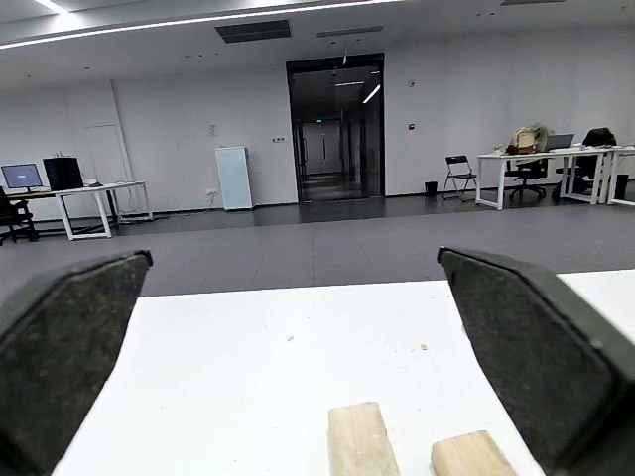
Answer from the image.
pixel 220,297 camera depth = 0.43 m
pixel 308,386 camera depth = 0.26 m
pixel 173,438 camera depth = 0.22 m
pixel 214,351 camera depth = 0.32 m
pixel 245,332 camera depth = 0.35 m
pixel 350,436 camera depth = 0.20 m
